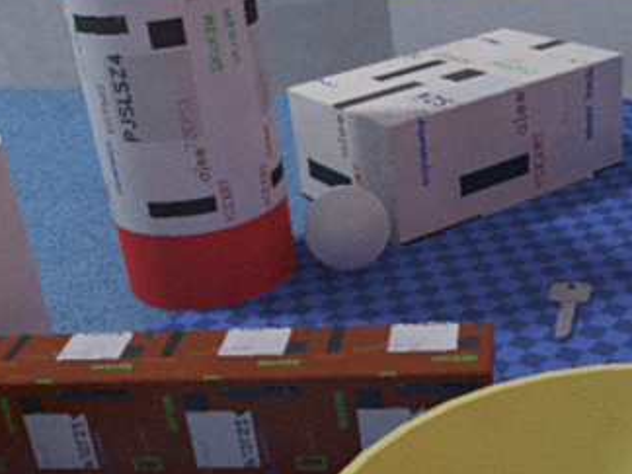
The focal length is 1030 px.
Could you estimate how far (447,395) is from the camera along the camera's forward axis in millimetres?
344

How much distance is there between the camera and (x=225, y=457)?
371 mm

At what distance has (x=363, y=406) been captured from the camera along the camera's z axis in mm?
352

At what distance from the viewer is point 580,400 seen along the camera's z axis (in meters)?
0.301

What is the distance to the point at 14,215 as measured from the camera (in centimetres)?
44.0

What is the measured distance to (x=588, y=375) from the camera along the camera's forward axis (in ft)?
0.984

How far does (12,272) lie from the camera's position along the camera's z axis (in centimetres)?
43.8

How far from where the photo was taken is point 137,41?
45.5 centimetres
